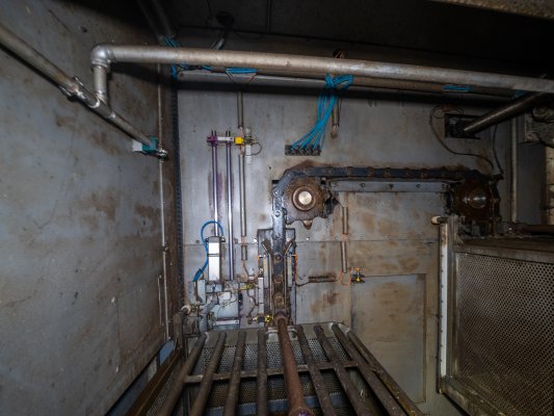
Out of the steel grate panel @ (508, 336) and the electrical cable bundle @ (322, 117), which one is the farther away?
electrical cable bundle
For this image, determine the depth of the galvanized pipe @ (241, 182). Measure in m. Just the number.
1.8
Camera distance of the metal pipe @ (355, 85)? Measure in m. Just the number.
1.9
